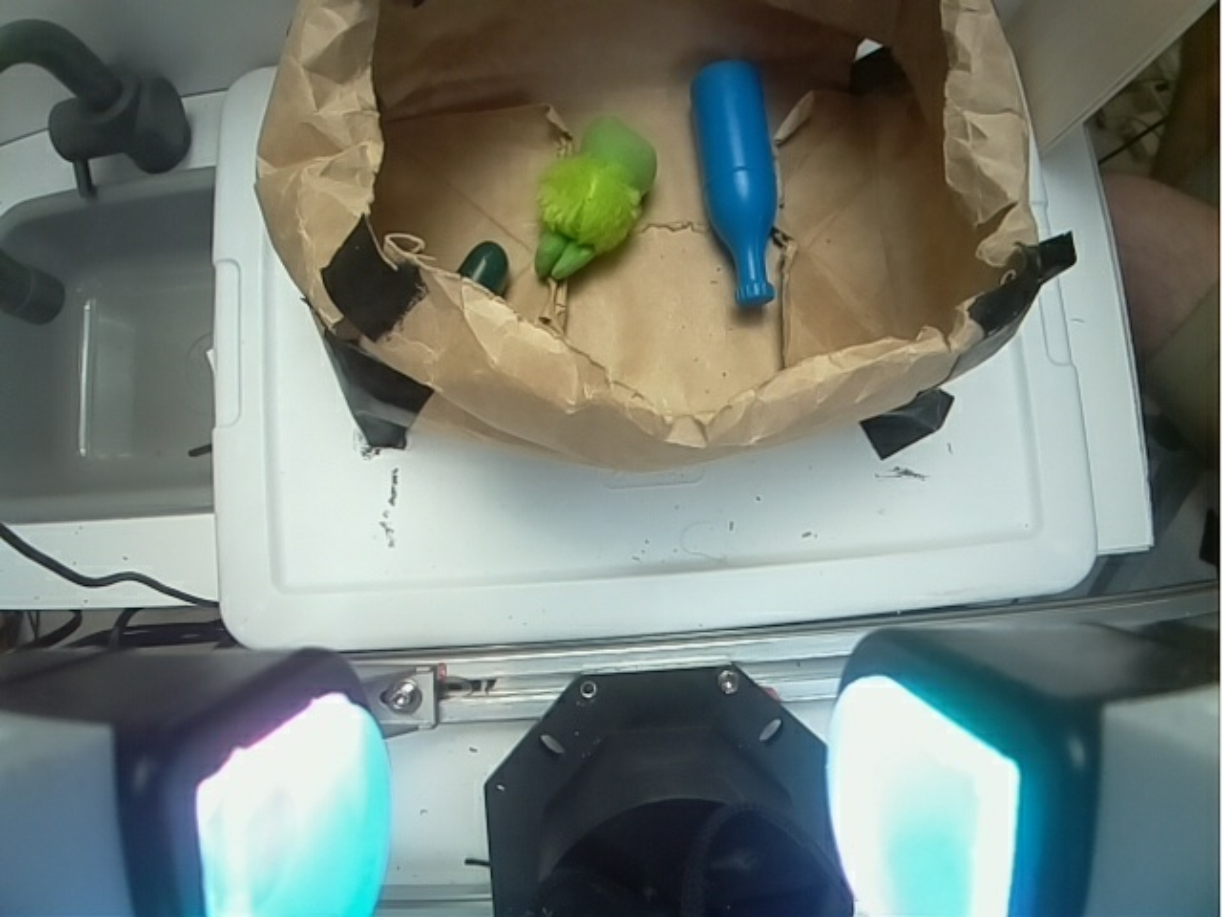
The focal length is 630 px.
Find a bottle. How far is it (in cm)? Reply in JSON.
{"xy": [736, 165], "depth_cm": 27.5}
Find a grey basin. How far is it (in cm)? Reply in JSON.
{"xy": [107, 363], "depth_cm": 38.1}
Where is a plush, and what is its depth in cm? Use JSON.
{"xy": [590, 191], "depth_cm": 26.8}
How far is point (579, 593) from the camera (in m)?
0.289
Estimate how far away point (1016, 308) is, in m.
0.167
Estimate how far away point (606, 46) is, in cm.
29.0
